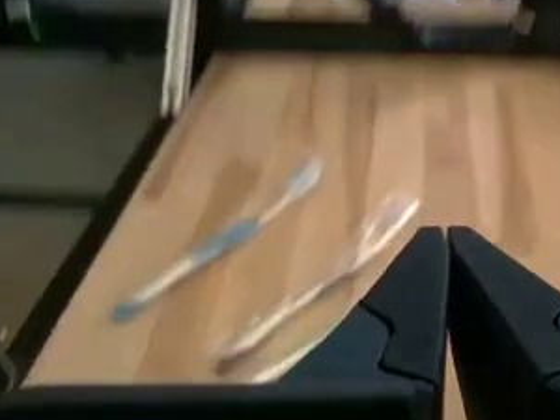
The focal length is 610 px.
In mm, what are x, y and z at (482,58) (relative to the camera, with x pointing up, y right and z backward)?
(161, 216, -612)

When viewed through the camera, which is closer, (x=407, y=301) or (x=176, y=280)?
(x=407, y=301)

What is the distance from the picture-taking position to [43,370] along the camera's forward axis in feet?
1.306

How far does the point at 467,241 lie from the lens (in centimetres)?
9.5

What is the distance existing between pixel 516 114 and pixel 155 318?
14.02 inches

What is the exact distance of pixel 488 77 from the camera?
0.587m

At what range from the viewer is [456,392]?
0.341 meters

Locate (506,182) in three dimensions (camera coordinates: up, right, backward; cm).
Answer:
(2.2, 18.4, -47.0)

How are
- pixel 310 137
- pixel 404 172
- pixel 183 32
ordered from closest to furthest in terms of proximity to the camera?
pixel 404 172 → pixel 310 137 → pixel 183 32

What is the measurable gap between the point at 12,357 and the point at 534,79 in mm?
498

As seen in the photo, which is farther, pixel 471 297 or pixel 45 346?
pixel 45 346

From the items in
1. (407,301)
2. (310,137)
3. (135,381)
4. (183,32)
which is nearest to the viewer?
(407,301)

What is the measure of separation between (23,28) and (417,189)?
500 millimetres

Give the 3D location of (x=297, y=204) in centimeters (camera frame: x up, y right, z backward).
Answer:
(0.5, 1.6, -47.8)

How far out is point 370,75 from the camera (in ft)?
2.012

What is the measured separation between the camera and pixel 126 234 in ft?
1.568

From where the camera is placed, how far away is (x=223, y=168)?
0.525 metres

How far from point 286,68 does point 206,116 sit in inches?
4.38

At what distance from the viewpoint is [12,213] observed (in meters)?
0.517

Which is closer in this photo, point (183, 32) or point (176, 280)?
point (176, 280)

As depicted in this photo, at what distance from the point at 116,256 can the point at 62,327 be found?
0.062m

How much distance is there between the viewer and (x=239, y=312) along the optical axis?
40.8cm

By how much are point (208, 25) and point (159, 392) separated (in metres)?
0.644
